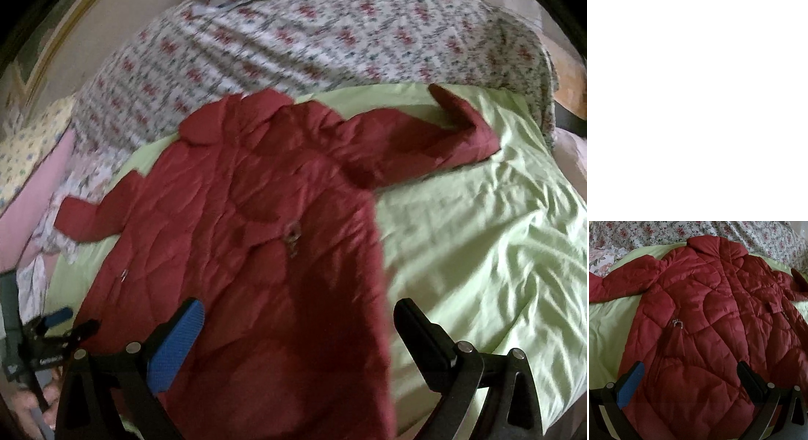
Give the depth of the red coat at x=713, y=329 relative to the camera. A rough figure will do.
8 inches
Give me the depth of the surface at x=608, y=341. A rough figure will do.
8 inches
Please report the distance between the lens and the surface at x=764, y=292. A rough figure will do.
11 inches
